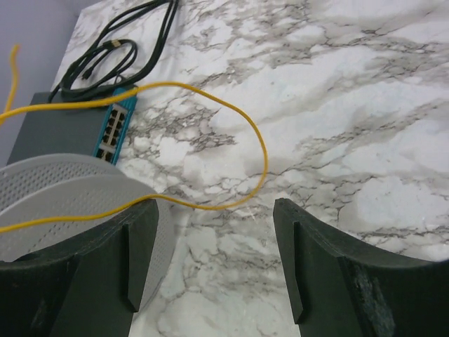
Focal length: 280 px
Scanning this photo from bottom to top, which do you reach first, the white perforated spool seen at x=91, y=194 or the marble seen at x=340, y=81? The white perforated spool.
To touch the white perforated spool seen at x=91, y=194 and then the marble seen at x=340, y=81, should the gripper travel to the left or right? Right.
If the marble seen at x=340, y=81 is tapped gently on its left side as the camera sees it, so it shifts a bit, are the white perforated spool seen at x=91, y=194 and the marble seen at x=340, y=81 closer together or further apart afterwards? Further apart.
